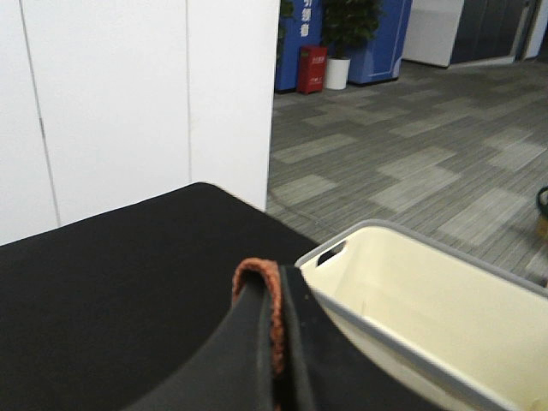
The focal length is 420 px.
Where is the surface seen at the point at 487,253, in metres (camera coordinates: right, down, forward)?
(1.221, 0.383, 2.420)

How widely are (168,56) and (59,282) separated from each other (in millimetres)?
615

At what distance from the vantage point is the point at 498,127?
461.1 cm

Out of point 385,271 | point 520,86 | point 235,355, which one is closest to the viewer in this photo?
point 235,355

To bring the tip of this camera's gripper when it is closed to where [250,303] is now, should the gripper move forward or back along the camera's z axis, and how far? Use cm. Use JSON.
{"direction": "back", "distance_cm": 2.7}

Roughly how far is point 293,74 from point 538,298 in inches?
199.96

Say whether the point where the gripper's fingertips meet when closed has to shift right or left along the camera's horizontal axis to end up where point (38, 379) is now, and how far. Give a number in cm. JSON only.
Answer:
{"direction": "left", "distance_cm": 35.9}

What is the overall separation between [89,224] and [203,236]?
0.284 metres

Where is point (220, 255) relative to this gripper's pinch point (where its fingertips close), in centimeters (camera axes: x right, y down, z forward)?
(-12.0, 12.8, 85.4)

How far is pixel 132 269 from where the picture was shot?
91.1 cm

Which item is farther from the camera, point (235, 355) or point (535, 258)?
point (535, 258)

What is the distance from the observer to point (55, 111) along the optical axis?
0.956 m

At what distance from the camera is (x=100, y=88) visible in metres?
1.015

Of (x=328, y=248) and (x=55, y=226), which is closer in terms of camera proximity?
(x=328, y=248)

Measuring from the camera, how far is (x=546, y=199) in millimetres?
2630

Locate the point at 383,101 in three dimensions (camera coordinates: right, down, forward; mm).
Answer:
(1393, -1070, 5332)

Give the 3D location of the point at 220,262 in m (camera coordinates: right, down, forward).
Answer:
(-0.117, 0.171, 0.952)

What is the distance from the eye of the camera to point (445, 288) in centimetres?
71.0

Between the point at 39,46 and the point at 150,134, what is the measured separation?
34.6cm

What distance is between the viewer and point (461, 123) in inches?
183.65

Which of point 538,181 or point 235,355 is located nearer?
point 235,355

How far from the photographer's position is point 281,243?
1043 mm

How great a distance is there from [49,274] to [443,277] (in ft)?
2.506

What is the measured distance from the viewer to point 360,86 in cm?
601.3

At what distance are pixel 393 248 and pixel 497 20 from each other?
7970 millimetres

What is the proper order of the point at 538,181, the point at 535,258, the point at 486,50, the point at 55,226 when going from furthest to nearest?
the point at 486,50 > the point at 538,181 > the point at 535,258 > the point at 55,226

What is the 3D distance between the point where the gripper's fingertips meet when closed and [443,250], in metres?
0.652
